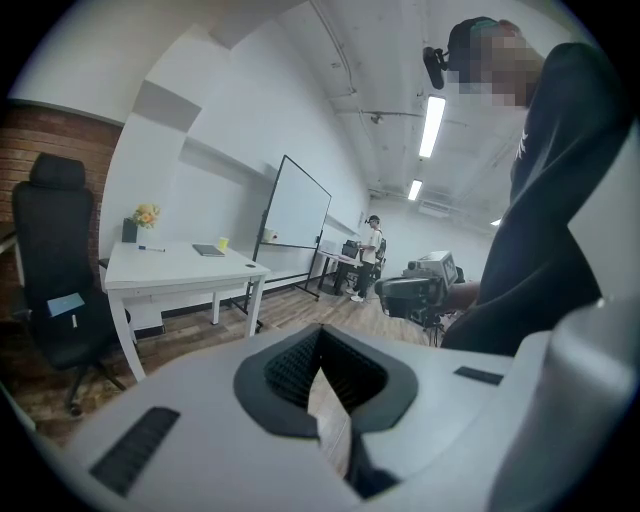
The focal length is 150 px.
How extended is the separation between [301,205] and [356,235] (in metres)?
3.64

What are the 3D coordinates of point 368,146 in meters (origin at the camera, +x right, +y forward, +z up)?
(1.042, 2.643, 2.215)

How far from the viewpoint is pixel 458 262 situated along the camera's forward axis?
3.88 metres

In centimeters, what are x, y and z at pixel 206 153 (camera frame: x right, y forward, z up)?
(-88.0, 89.6, 79.1)

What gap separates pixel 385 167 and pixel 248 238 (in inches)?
148.55

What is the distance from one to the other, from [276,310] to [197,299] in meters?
0.93

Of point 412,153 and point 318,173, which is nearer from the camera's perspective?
point 318,173

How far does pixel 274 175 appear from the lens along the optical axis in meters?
1.42

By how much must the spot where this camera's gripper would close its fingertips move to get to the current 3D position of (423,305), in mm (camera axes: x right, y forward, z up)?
(204, 148, -52)

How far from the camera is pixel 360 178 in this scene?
3789 mm

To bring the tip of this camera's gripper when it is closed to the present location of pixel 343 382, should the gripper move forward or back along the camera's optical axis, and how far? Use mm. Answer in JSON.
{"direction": "back", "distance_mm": 38}

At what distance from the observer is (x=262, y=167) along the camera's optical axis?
126.1 centimetres

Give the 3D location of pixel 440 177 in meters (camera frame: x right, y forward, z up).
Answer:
(3.086, 2.937, 1.919)

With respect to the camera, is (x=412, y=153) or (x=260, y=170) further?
(x=412, y=153)

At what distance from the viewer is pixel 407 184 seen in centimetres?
389.0

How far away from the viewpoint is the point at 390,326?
2142mm

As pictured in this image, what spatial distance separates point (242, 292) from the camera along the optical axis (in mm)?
1729

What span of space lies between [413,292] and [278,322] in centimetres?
164.3

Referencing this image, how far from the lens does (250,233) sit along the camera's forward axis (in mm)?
1578

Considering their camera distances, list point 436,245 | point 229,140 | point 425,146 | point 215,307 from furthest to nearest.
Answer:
point 436,245 > point 425,146 > point 215,307 > point 229,140

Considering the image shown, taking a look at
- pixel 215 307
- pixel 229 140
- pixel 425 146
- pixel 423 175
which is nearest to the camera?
pixel 229 140

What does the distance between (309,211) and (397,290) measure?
70.97 inches

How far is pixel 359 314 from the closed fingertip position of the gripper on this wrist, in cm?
251.6

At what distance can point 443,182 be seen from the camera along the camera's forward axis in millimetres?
3059

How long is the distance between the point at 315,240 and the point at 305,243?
0.857 feet

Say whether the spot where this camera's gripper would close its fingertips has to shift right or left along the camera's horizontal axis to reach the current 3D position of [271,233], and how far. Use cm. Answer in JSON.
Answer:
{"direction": "left", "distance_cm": 43.4}
